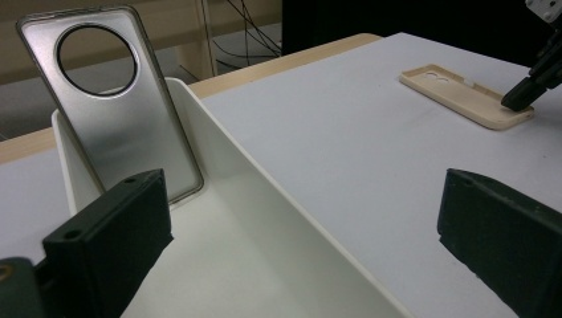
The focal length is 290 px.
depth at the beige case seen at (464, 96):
41.3 centimetres.
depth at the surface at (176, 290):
20.2 centimetres.
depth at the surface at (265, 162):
30.8 centimetres.
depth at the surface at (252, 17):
171.7 centimetres.
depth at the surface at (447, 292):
20.1 centimetres.
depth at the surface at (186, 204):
26.3 centimetres.
